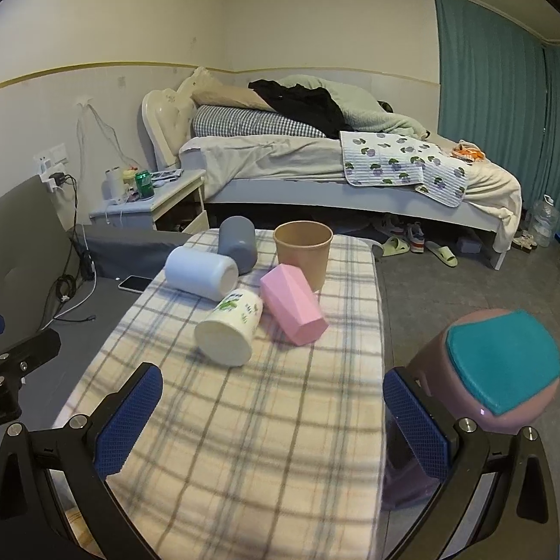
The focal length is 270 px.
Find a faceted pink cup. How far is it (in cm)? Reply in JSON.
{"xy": [294, 303], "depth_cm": 32.4}
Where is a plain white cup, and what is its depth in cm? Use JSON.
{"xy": [201, 272], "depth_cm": 37.9}
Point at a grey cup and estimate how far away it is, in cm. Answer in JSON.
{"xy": [236, 243], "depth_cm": 43.1}
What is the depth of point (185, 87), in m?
1.315
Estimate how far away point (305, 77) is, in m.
1.416
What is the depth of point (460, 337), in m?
0.371
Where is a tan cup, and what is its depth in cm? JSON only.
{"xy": [303, 252], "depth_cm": 36.8}
